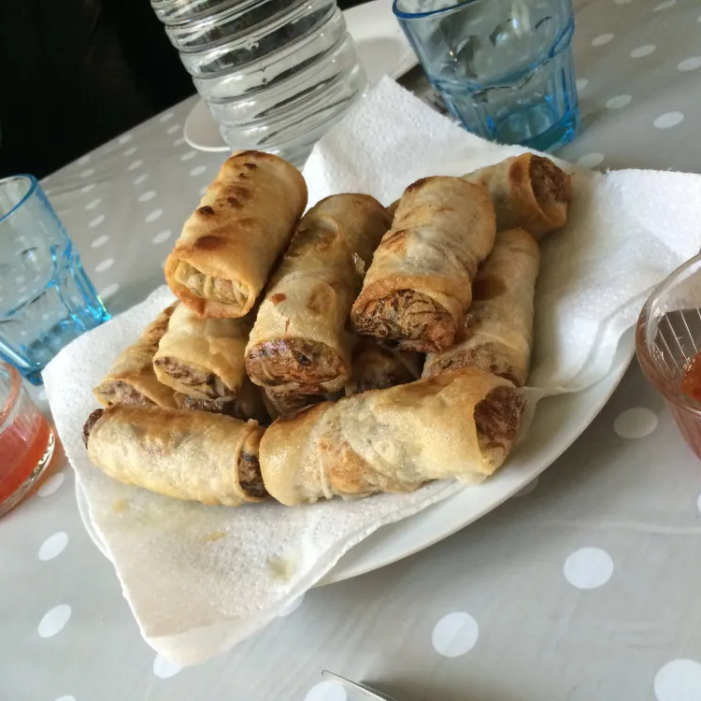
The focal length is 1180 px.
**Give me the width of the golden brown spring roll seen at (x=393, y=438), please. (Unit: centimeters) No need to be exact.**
4 centimeters

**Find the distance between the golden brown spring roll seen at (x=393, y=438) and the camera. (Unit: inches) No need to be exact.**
16 inches

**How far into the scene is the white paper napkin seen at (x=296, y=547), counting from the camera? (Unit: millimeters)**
418 millimeters

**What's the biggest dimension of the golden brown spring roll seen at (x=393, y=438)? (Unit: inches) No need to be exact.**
4 inches

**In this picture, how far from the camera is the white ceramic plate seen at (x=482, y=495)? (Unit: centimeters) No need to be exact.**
40 centimeters

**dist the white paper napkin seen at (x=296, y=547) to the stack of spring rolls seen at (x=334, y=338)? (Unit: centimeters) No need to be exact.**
8 centimeters

